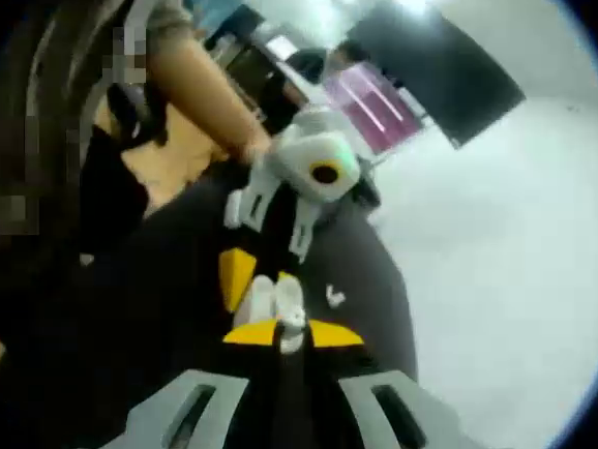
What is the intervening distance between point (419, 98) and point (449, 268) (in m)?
0.610

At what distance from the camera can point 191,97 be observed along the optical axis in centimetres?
20.6

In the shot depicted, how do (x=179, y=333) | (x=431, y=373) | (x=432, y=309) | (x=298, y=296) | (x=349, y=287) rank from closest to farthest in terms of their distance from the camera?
1. (x=179, y=333)
2. (x=298, y=296)
3. (x=349, y=287)
4. (x=431, y=373)
5. (x=432, y=309)

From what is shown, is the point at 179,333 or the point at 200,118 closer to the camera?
the point at 179,333

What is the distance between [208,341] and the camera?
0.435ft

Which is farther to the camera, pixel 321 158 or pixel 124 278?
pixel 321 158

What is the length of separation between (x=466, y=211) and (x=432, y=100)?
0.546 m

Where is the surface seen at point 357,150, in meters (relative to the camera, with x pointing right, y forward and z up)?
(0.173, 0.603, 0.217)

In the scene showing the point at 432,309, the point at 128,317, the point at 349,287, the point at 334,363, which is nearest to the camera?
the point at 334,363

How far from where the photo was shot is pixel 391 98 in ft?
2.091

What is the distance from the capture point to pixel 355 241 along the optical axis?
20.07 inches

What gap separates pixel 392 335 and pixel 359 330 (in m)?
0.174

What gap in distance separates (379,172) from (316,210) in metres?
1.815

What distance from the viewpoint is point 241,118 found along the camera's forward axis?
24.7cm

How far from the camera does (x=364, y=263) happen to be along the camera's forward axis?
0.486 meters

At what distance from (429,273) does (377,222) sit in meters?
0.603

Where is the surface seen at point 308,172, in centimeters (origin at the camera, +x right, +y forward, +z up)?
(0.9, 18.9, 4.6)

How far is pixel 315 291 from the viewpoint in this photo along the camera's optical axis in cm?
27.3

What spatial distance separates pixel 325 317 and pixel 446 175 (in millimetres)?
1253

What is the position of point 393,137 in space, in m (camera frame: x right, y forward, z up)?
(0.315, 0.638, 0.288)

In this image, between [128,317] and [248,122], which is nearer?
[128,317]

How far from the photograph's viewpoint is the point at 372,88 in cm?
65.9

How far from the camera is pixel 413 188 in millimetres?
1262
